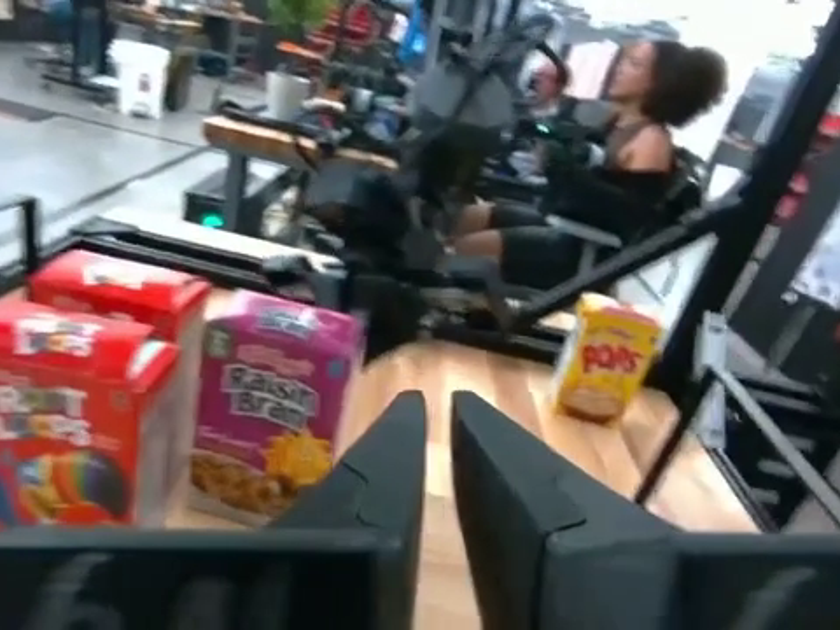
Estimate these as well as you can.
[request] Suppose the image is cut in two down the middle and only the right piece is saved. Is the red cereal box at pixel <60, 375> in the saved piece? Answer in JSON.
[reply] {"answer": "no"}
[request] Is the yellow cereal box at pixel <608, 352> closer to the image's left edge than to its right edge? Answer in JSON.
[reply] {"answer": "no"}
